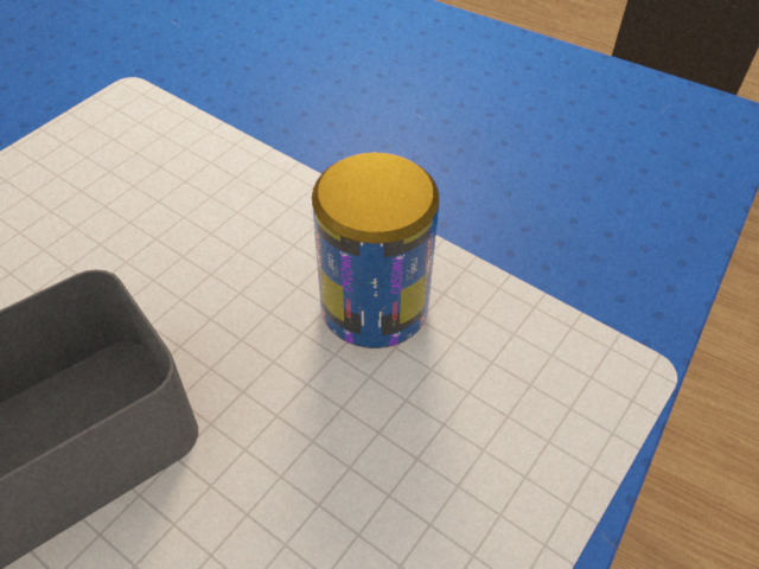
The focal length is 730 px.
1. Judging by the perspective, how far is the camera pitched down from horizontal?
approximately 51 degrees
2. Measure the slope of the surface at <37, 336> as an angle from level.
approximately 90 degrees
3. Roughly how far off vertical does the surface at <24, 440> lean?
approximately 90 degrees
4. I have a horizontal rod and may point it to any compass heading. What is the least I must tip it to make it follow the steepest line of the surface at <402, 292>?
approximately 90 degrees
